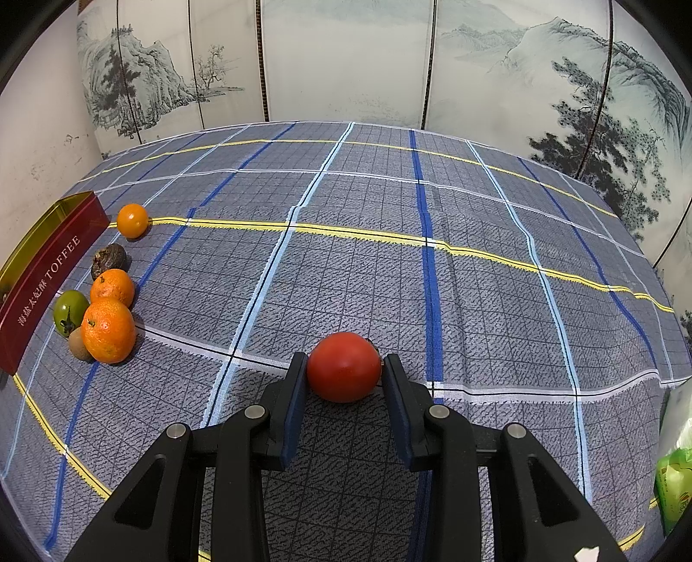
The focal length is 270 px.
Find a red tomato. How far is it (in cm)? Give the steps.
Position in the image: (344, 367)
Opposite edges: (307, 367), (380, 367)
Span in pixels = 380 − 307 = 73 px
Physical span ≈ 3.0 cm
Distance from the camera = focal length × physical span / span in pixels = 270 × 3.0 / 73 = 11.1 cm
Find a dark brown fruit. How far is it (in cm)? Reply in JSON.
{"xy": [116, 260], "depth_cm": 15.6}
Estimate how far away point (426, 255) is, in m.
0.179
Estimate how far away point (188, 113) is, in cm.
86.0
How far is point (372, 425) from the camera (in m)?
0.109
